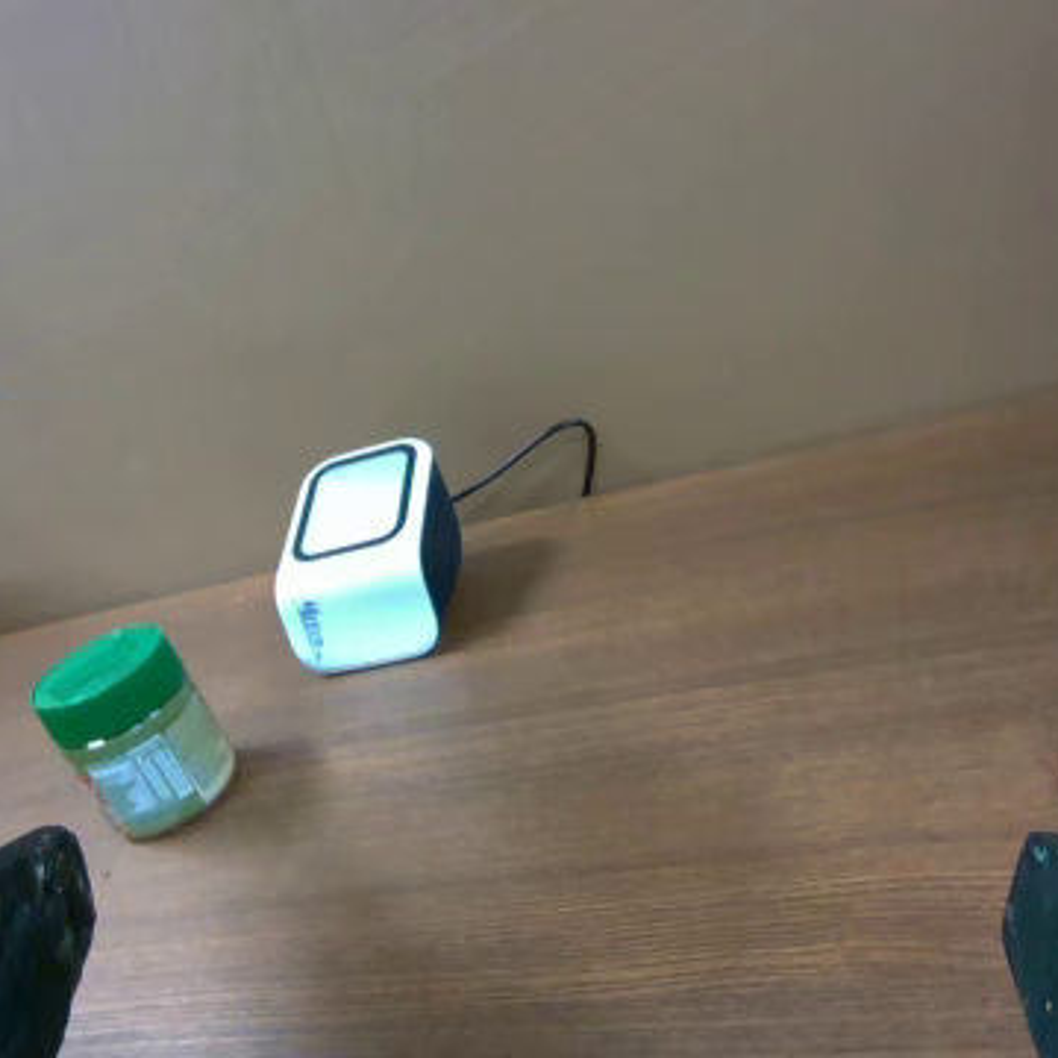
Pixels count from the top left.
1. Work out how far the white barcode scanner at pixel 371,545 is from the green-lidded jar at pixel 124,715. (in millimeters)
around 152 mm
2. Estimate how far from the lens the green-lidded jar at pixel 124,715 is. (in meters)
around 0.428 m
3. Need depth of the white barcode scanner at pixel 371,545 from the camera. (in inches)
around 20.5 in
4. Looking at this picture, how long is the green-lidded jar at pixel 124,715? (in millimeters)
around 95 mm
